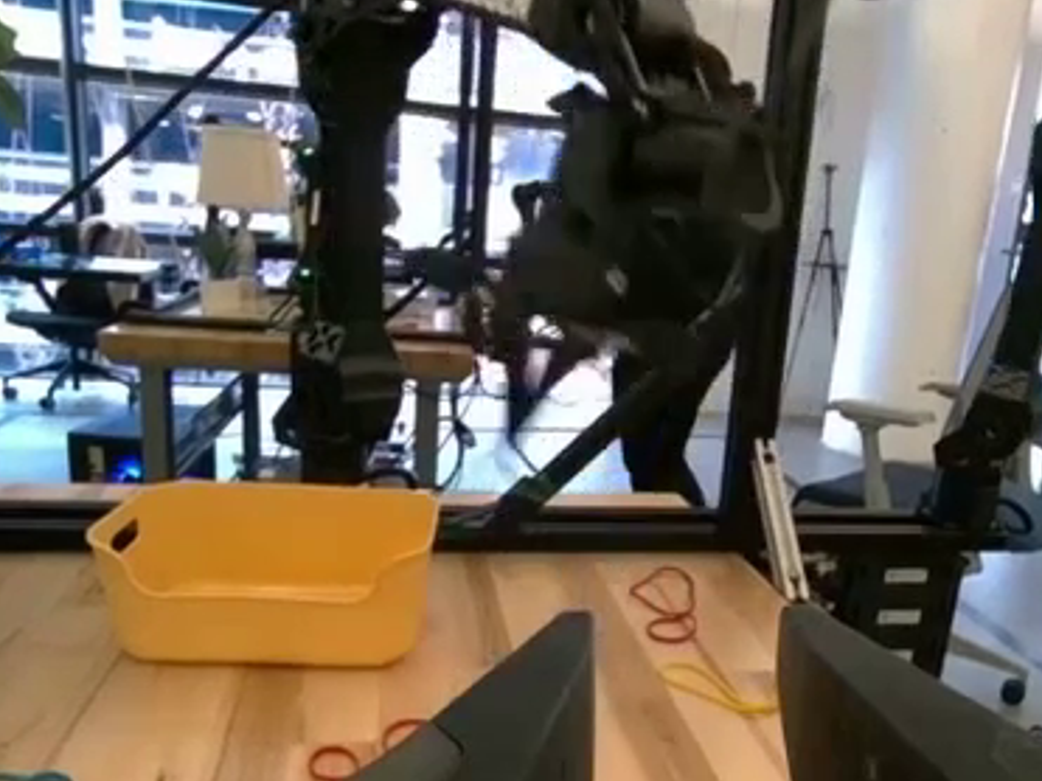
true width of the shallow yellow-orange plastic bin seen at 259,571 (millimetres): 188
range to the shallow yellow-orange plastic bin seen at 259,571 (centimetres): 67
